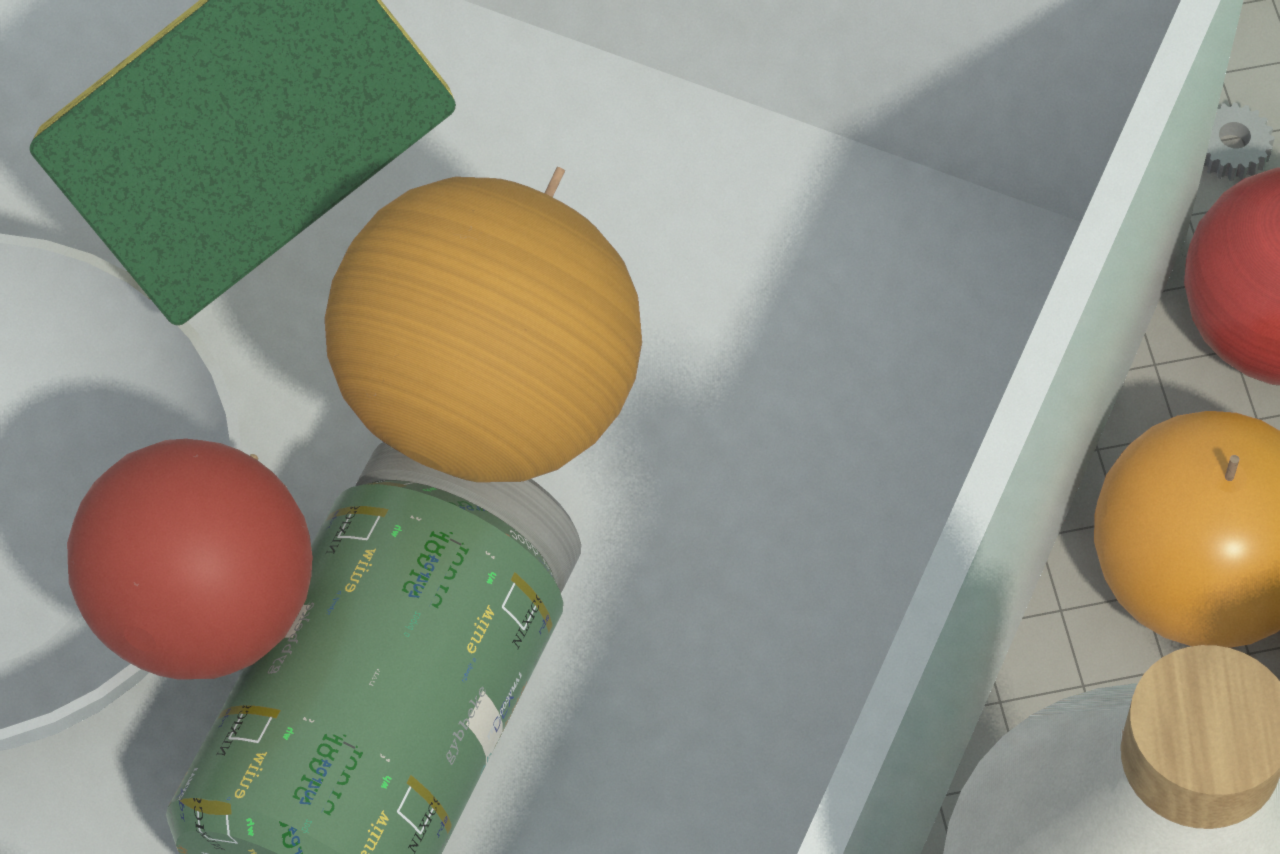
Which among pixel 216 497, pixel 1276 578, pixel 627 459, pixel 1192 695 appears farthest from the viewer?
pixel 627 459

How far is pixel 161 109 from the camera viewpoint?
3.120 feet

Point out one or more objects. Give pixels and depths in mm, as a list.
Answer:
- jar (385, 671): 913 mm
- gear (1246, 131): 1078 mm

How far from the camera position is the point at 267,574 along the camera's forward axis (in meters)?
0.893

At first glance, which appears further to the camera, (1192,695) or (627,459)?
(627,459)

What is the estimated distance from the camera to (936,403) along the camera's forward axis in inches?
40.72

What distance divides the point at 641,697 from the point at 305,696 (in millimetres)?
118

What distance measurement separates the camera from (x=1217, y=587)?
3.129 feet

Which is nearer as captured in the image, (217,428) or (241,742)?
(241,742)

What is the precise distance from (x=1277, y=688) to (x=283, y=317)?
0.464 meters

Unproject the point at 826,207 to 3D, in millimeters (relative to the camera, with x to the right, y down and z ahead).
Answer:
(56, -66, 1068)

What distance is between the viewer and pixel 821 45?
1.045 metres

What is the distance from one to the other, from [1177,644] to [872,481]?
0.099m

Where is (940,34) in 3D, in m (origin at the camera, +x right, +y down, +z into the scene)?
(0.086, -0.113, 1.015)

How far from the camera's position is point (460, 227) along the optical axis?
888 mm

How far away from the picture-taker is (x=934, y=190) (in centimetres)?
107.1

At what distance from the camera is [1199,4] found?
35.39 inches

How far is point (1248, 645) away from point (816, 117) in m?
0.211
